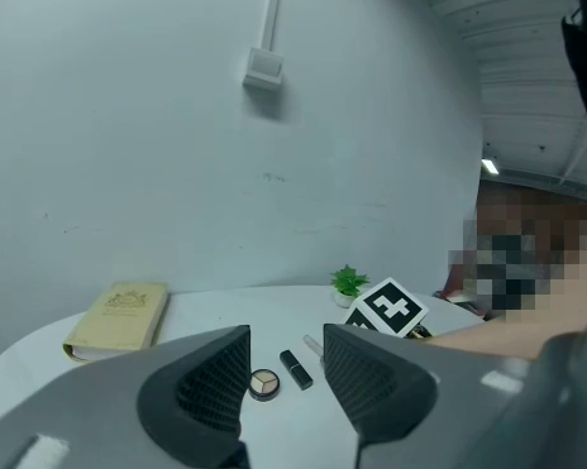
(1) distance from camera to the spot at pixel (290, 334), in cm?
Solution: Depth: 38.0cm.
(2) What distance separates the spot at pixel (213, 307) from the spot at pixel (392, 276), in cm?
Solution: Best guess: 84.4cm.
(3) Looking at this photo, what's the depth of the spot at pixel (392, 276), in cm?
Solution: Looks like 89.6cm.
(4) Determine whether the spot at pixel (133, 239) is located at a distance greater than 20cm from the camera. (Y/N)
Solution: Y
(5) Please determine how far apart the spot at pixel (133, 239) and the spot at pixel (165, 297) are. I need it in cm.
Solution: Roughly 16.0cm.
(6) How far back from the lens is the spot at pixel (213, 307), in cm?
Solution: I'd estimate 42.9cm.
